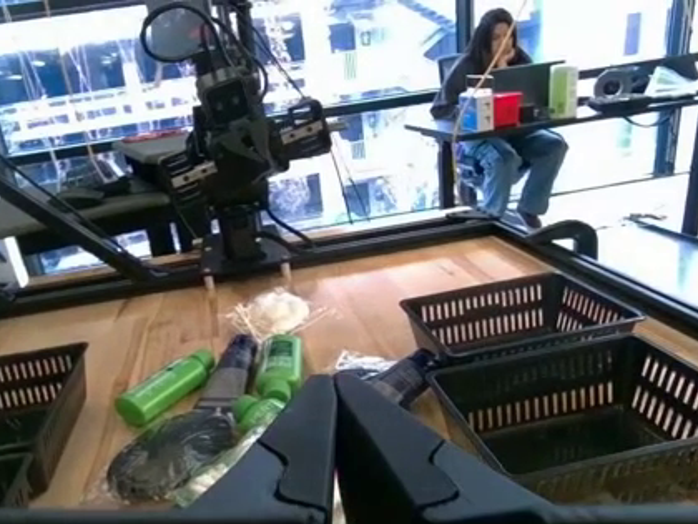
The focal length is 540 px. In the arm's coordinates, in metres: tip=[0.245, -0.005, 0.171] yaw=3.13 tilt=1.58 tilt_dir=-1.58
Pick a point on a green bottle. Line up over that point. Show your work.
Green bottle: pixel (180, 380)
Going straight down, the gripper lands: below the picture
Offset right in the picture ≈ -0.131 m
Offset up in the picture ≈ 0.322 m
Picture right, in the arm's axes = (cos(yaw), sin(yaw)) = (cos(3.13), sin(3.13)) = (-1.000, 0.012)
Picture up, in the arm's axes = (-sin(yaw), cos(yaw)) = (-0.012, -1.000)
Move = offset right * picture right + offset up * picture up = -0.131 * (-1.000, 0.012) + 0.322 * (-0.012, -1.000) = (0.127, -0.324) m
Target = tip + move = (0.245, -0.005) + (0.127, -0.324) = (0.372, -0.329) m
Distance to move = sqrt(0.127^2 + (-0.324)^2) = 0.348 m
Lined up before moving (within 0.02 m)? 0.348 >= 0.02, so no
